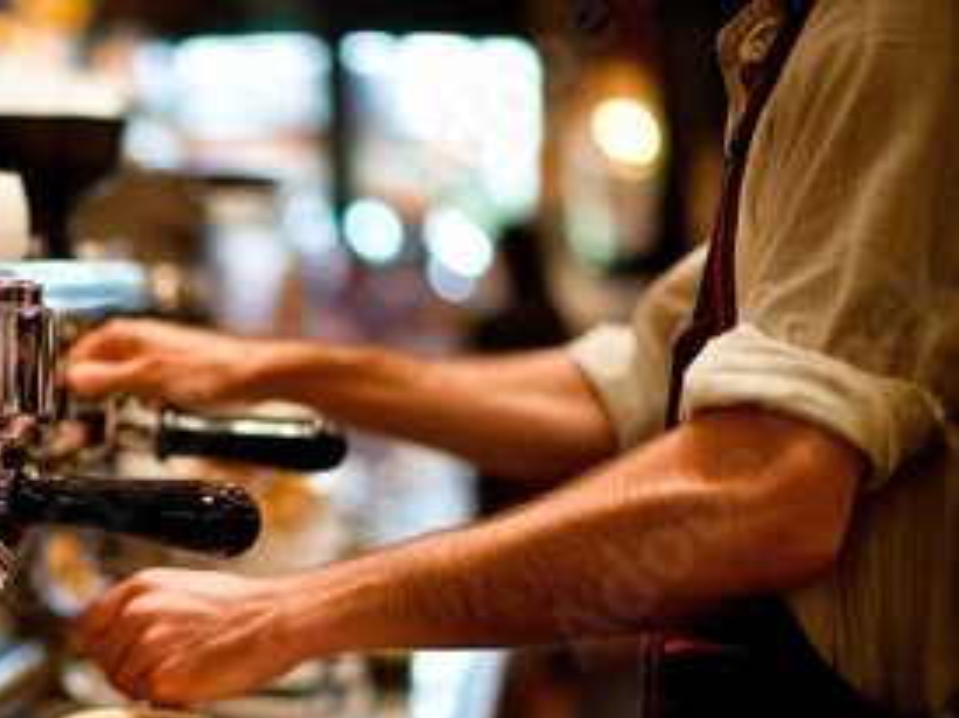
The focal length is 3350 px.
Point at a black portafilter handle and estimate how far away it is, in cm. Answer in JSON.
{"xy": [141, 509], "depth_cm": 154.4}
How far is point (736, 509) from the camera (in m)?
1.596
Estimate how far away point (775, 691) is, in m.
1.664
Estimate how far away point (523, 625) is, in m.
1.680
